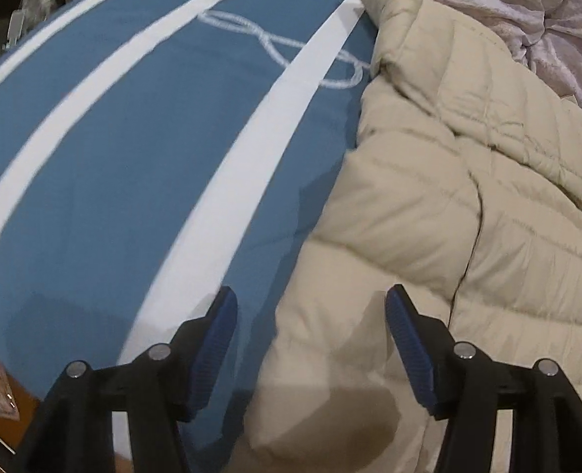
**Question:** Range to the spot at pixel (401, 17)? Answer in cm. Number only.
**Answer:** 18.8

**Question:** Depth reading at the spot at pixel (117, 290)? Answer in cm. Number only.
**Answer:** 12.1

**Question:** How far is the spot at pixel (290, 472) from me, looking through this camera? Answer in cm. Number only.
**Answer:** 9.1

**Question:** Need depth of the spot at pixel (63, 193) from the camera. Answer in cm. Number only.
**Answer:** 12.9

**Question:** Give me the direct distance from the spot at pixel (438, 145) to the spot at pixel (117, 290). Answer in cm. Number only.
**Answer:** 18.7

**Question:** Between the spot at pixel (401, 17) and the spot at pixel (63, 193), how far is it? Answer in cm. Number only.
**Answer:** 26.8

